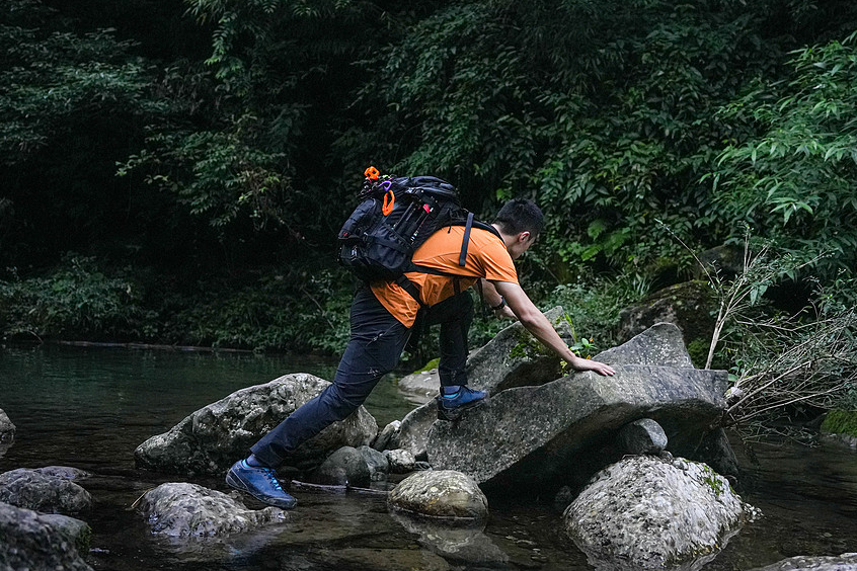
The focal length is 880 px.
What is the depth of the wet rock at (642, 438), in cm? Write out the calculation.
Edge pixels: (617, 437), (667, 437)
Real size ≈ 27.2 cm
Apparent size = 667 − 617 = 50 px
Depth = focal length × real size ÷ apparent size = 880 × 27.2 ÷ 50 = 478.7 cm
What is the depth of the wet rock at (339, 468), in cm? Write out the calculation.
Edge pixels: (309, 477), (370, 480)
Real size ≈ 36.6 cm
Apparent size = √((370 − 309)² + (480 − 477)²) = 61 px
Depth = focal length × real size ÷ apparent size = 880 × 36.6 ÷ 61 = 528.0 cm
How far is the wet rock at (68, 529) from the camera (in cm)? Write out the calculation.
Edge pixels: (41, 514), (87, 554)
Real size ≈ 21.7 cm
Apparent size = √((87 − 41)² + (554 − 514)²) = 61 px
Depth = focal length × real size ÷ apparent size = 880 × 21.7 ÷ 61 = 313.0 cm
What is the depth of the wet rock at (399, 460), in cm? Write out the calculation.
Edge pixels: (382, 451), (415, 469)
Real size ≈ 23.6 cm
Apparent size = √((415 − 382)² + (469 − 451)²) = 38 px
Depth = focal length × real size ÷ apparent size = 880 × 23.6 ÷ 38 = 546.5 cm
